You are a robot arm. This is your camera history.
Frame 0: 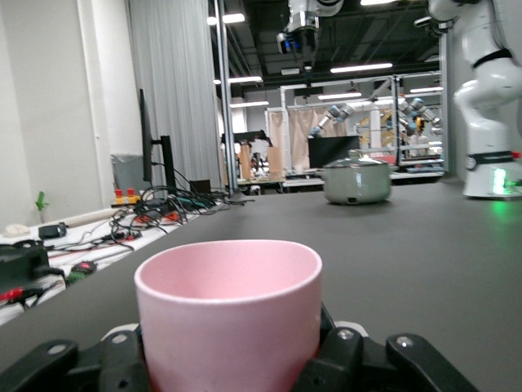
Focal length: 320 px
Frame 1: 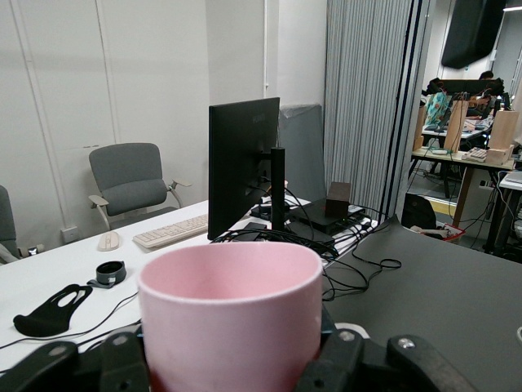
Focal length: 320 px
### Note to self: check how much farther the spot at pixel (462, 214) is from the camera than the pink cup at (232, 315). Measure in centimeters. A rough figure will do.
~258 cm

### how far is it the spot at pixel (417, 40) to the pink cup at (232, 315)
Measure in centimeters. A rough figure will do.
~113 cm

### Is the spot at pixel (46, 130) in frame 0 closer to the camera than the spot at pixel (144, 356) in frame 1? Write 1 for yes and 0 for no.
0

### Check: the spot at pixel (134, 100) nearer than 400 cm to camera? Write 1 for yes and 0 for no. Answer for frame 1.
1

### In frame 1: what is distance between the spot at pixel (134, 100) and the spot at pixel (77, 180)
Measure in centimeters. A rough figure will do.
~65 cm

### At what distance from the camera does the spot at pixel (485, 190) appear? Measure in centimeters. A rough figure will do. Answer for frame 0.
~99 cm

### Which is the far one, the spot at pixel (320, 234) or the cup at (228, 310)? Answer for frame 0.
the spot at pixel (320, 234)

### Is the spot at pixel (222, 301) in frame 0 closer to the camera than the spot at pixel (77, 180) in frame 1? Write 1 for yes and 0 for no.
1

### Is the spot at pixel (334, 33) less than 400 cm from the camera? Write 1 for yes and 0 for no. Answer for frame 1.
1

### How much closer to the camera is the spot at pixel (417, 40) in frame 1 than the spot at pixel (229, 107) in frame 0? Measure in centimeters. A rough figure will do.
78 cm

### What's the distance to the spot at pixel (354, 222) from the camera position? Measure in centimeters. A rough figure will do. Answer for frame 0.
~82 cm

